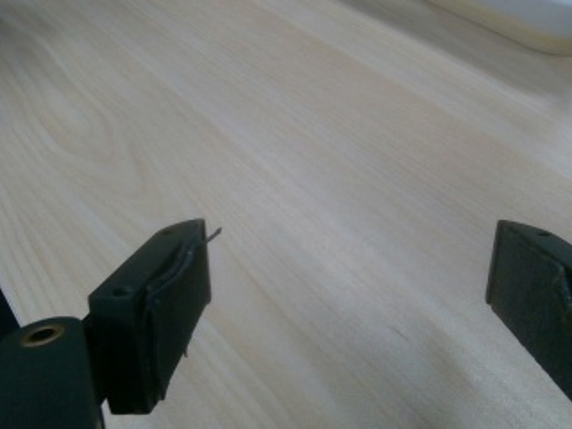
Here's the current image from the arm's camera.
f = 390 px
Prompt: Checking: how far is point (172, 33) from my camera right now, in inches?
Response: roughly 9.4 inches

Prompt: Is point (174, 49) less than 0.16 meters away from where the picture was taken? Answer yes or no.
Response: no

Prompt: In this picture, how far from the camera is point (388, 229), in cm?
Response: roughly 14.9 centimeters

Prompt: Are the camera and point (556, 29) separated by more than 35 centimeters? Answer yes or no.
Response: no

